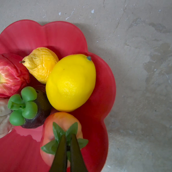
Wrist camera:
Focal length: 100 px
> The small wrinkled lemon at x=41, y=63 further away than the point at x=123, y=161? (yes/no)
No
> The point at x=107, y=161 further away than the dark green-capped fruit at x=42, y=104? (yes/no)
Yes
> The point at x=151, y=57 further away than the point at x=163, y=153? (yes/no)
Yes
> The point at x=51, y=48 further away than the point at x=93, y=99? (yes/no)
Yes
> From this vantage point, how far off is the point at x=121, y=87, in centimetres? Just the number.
18.2
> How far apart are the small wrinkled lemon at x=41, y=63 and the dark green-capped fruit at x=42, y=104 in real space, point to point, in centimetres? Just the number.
5.6
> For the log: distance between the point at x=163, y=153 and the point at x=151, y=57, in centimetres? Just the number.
14.0
